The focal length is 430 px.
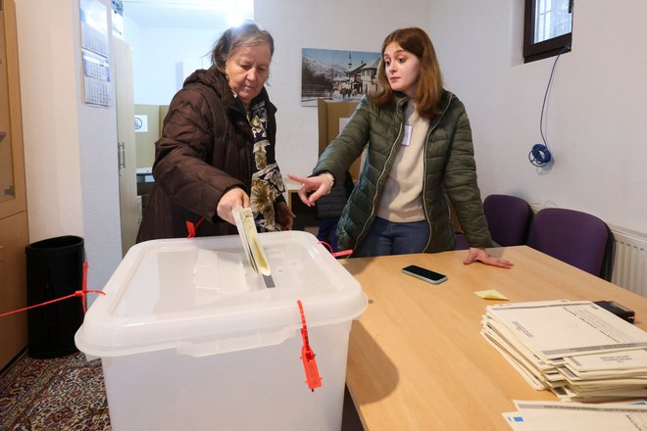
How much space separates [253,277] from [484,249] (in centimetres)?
95

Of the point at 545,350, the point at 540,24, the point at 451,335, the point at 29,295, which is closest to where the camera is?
the point at 545,350

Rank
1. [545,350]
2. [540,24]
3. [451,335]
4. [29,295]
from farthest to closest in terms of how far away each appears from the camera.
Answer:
[540,24] → [29,295] → [451,335] → [545,350]

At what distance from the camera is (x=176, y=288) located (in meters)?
0.85

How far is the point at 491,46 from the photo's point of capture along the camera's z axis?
10.3ft

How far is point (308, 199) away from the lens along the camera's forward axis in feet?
4.11

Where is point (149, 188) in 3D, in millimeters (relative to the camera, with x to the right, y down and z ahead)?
(-1976, -306, 4934)

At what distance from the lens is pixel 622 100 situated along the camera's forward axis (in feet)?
6.84

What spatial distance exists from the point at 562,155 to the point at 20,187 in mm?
2960

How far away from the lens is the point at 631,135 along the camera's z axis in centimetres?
205

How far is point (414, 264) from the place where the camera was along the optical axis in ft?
4.81

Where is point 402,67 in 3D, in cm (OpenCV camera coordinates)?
(29, -54, 159)

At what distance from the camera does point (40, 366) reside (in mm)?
2193

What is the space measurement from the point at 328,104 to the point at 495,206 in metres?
1.37

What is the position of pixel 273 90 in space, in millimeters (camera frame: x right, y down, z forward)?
(-446, -1127, 3916)

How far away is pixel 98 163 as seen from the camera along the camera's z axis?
2646mm

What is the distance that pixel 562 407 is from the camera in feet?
2.41

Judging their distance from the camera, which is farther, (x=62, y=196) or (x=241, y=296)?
(x=62, y=196)

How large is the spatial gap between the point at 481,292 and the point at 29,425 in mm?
1843

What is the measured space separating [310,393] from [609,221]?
83.4 inches

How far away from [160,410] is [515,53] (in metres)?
3.07

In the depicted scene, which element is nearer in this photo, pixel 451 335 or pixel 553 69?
pixel 451 335

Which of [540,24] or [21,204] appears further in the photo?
[540,24]
